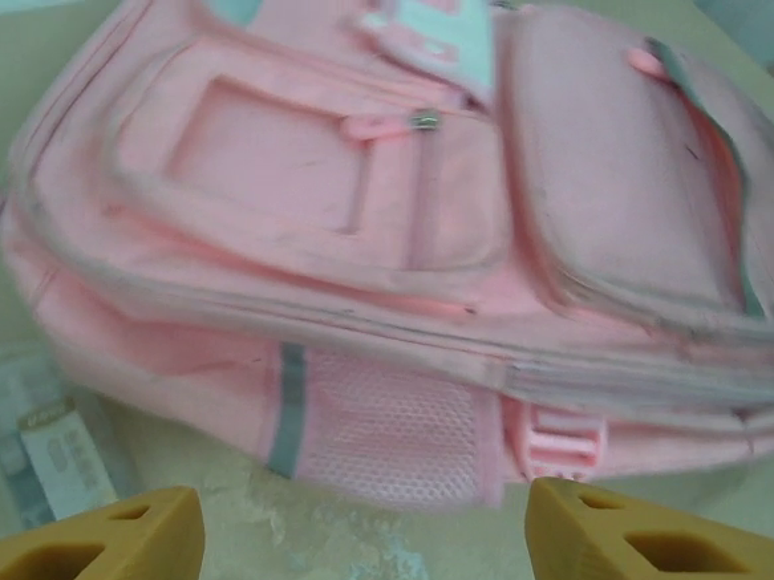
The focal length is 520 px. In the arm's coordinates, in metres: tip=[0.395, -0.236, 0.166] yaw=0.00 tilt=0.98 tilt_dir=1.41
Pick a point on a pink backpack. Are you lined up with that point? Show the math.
Pink backpack: pixel (436, 252)
Where the gripper would land if lowered straight down: (285, 565)
Gap right in the image ≈ 0.039 m
Gap up in the image ≈ 0.099 m
Image right, in the arm's axes = (cos(yaw), sin(yaw)) = (cos(0.00), sin(0.00)) = (1.000, 0.000)
Image up, in the arm's axes = (-sin(yaw), cos(yaw)) = (0.000, 1.000)
Move = gap right × image right + gap up × image up = 0.039 × (1.000, 0.000) + 0.099 × (0.000, 1.000) = (0.039, 0.099) m
Goal = tip + move = (0.395, -0.236) + (0.039, 0.099) = (0.434, -0.137) m
Length of the move = √(0.039² + 0.099²) = 0.106 m
Lined up (within 0.02 m)? 0.106 ≥ 0.02, so no
